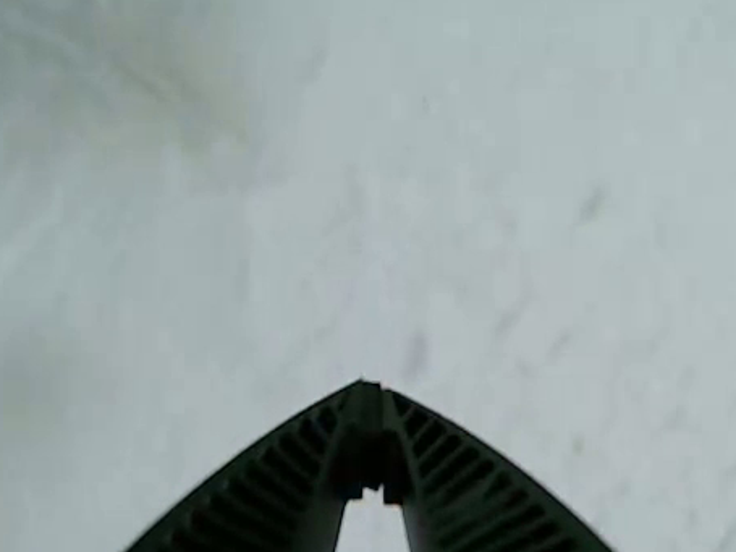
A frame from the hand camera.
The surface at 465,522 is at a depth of 9.2 cm.
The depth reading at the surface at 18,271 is 18.4 cm.
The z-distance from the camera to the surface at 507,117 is 19.7 cm.
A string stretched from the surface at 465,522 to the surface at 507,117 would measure 13.1 cm.
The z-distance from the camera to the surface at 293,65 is 18.8 cm.
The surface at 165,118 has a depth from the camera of 18.6 cm.
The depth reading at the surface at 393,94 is 19.2 cm.
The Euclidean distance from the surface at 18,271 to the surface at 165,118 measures 5.1 cm.
